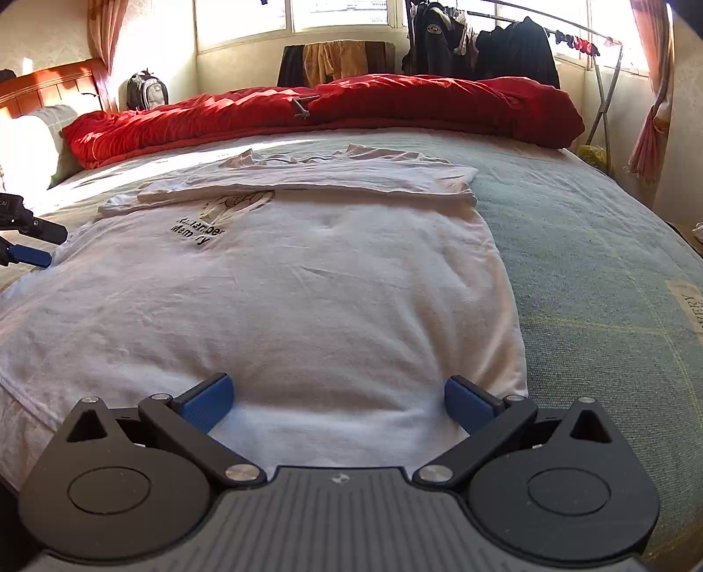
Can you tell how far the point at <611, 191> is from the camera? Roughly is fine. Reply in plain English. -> Approximately 410 mm.
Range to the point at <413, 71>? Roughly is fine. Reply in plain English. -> I'd estimate 1253 mm.
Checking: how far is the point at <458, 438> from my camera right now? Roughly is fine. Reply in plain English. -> The depth is 116 mm.
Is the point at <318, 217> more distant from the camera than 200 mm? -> Yes.
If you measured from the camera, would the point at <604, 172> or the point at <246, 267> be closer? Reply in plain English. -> The point at <246, 267> is in front.
